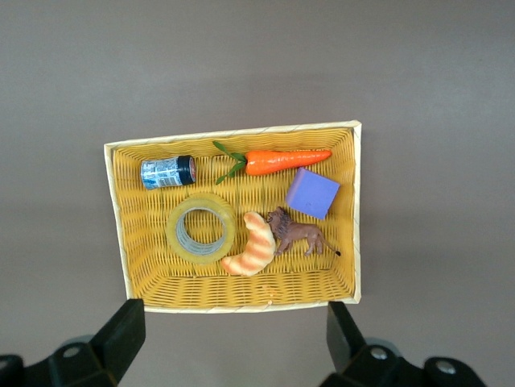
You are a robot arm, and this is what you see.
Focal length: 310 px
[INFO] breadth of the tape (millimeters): 112
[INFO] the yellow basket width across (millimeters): 378
